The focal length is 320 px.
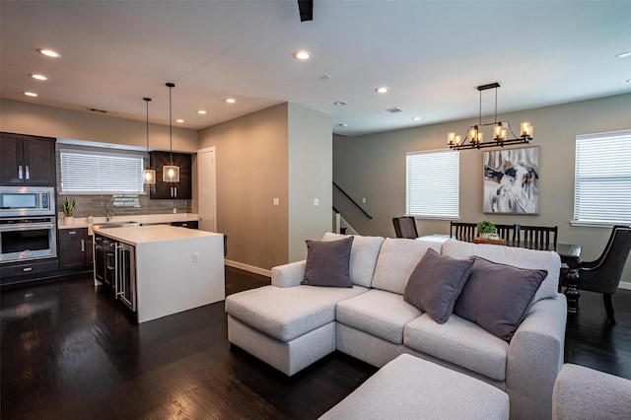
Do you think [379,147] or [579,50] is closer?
[579,50]

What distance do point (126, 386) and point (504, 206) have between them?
581cm

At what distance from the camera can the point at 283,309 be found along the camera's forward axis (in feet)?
8.02

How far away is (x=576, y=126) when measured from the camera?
488 centimetres

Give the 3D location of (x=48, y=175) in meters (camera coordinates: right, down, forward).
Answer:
(-4.35, -0.57, 5.16)

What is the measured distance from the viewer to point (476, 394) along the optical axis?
1.45 metres

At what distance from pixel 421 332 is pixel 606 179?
459 centimetres

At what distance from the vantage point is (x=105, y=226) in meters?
5.40

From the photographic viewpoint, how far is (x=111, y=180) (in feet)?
20.9

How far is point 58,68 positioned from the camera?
3.59 m

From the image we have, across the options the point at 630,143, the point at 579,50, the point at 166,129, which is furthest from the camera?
the point at 166,129

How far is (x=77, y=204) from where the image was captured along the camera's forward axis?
5914mm

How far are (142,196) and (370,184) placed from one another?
5036 millimetres

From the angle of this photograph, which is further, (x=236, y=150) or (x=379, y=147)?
(x=379, y=147)

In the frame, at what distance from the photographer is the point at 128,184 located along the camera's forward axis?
6590 millimetres

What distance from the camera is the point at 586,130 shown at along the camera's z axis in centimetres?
479

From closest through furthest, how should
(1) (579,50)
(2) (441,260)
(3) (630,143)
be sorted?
1. (2) (441,260)
2. (1) (579,50)
3. (3) (630,143)

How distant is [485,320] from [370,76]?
2.95 metres

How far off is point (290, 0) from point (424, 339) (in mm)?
2591

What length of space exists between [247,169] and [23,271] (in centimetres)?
380

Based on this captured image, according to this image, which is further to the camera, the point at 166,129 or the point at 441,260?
the point at 166,129

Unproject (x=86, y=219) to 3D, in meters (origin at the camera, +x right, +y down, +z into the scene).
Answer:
(-4.27, 0.17, 5.89)

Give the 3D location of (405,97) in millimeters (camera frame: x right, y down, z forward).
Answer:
(1320, -1652, 4625)
